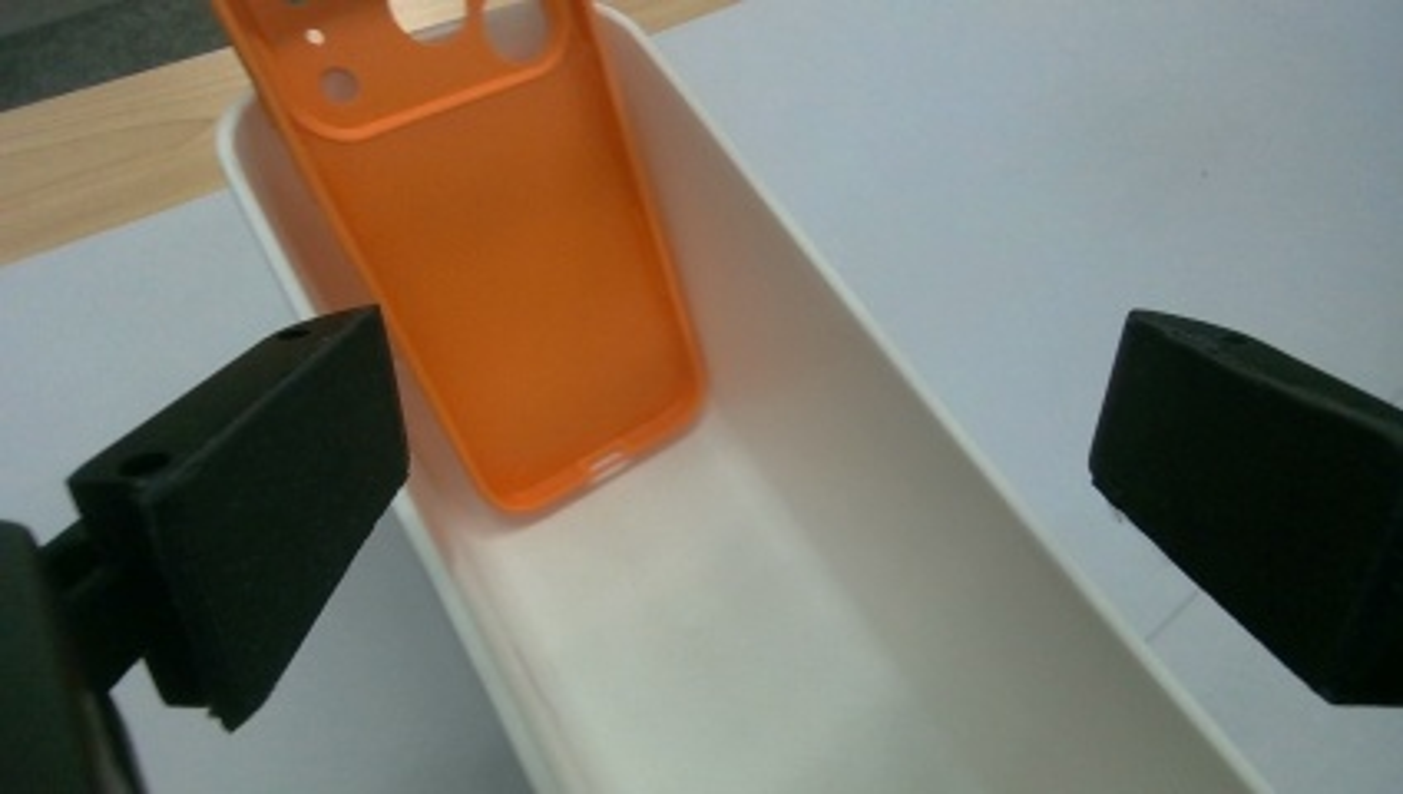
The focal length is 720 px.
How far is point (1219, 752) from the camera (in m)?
0.114
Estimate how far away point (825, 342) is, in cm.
15.9
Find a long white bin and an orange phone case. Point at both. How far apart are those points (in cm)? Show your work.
Long white bin: at (861, 547), depth ≈ 19.5 cm
Orange phone case: at (481, 249), depth ≈ 17.9 cm
Gap in the image plane ≈ 12.5 cm
Depth gap = 19.5 - 17.9 = 1.6 cm
Total distance = √(gap in the image plane² + depth gap²) = √(12.5² + 1.6²) = 12.6 cm
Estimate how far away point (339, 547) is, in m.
0.078
